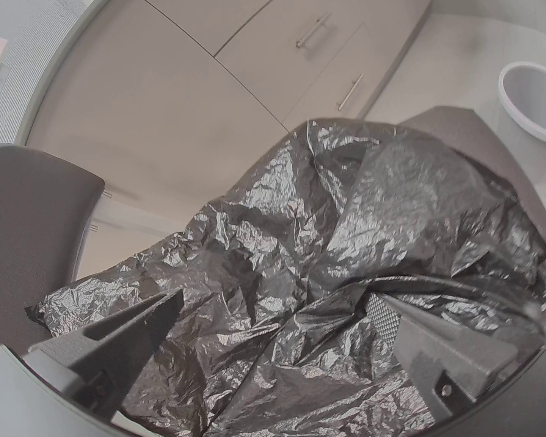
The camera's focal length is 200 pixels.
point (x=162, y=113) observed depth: 29.8 centimetres
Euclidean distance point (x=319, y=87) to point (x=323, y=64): 6.7 centimetres
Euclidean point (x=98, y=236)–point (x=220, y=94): 39.7 centimetres
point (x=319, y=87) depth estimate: 45.5 centimetres
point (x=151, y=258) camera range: 16.3 centimetres
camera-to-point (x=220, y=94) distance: 33.7 centimetres
